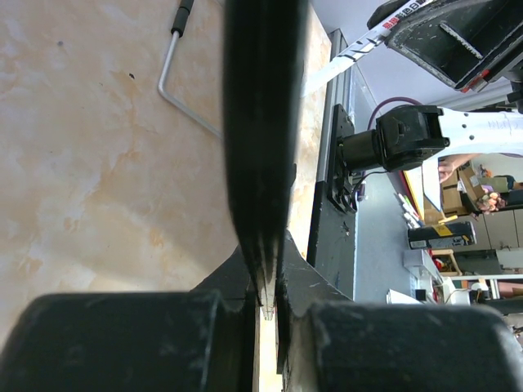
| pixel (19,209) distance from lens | 6.4 inches |
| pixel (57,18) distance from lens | 7.7 inches |
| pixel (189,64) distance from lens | 11.2 inches |
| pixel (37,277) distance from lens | 6.4 inches |
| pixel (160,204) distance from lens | 9.2 inches |
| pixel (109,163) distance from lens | 8.1 inches |
